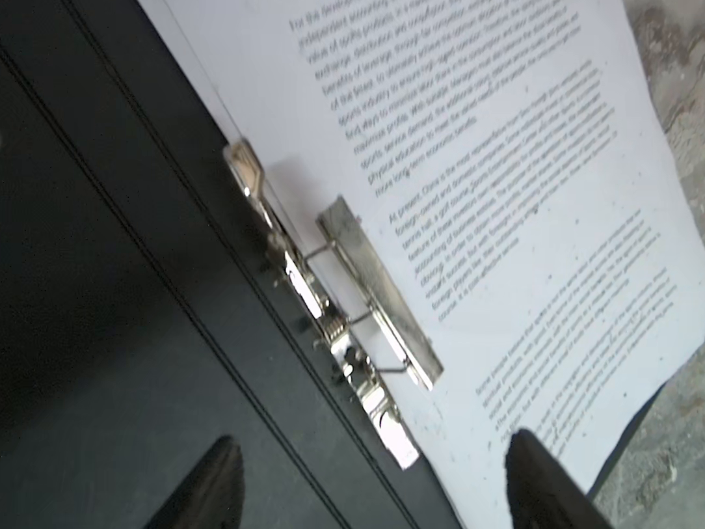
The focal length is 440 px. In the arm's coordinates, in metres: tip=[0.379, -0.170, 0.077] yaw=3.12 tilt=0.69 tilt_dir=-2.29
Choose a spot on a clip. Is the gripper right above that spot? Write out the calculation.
Clip: at (376, 293)
Going straight down, the gripper lands at: (284, 377)
Error right in the image ≈ 0.033 m
Error up in the image ≈ 0.024 m
Image right, in the arm's axes = (cos(yaw), sin(yaw)) = (cos(3.12), sin(3.12)) = (-1.000, 0.022)
Image up, in the arm's axes = (-sin(yaw), cos(yaw)) = (-0.022, -1.000)
Move = error right · image right + error up · image up = 0.033 · (-1.000, 0.022) + 0.024 · (-0.022, -1.000) = (-0.034, -0.023) m
Target = tip + move = (0.379, -0.170) + (-0.034, -0.023) = (0.345, -0.193) m
Length of the move = √((-0.034)² + (-0.023)²) = 0.041 m
Lined up (within 0.02 m)? 0.041 ≥ 0.02, so no
